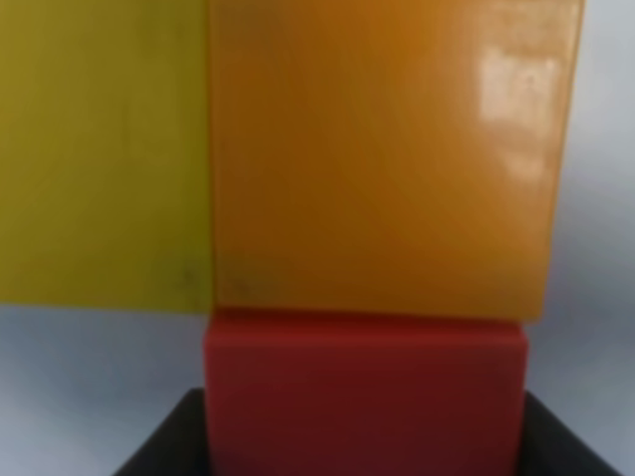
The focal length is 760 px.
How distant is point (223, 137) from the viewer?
0.306ft

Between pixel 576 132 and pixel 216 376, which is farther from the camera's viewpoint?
pixel 576 132

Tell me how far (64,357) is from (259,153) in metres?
0.076

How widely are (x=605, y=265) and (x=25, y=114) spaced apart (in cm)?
9.7

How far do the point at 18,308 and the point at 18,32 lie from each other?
0.215 feet

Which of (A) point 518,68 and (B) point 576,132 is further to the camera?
(B) point 576,132

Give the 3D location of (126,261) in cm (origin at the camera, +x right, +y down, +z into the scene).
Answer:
(-2.6, 0.3, 10.4)

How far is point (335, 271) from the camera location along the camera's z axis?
9.7cm

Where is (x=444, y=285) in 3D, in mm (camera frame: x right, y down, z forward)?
(16, 6, 97)

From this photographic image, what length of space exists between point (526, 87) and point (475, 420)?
0.044m

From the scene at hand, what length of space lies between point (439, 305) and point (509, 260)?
11mm

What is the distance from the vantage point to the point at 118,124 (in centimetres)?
9.7

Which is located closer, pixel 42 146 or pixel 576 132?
pixel 42 146

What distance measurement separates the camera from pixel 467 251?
9.5 centimetres

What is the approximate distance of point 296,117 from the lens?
0.300 ft

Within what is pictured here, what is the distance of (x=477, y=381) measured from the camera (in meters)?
0.099

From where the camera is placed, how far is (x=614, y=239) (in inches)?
5.21

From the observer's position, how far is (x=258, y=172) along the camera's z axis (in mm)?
94

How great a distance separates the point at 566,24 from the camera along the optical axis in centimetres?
8.7

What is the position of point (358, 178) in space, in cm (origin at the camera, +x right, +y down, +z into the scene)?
(0.5, -0.7, 9.3)
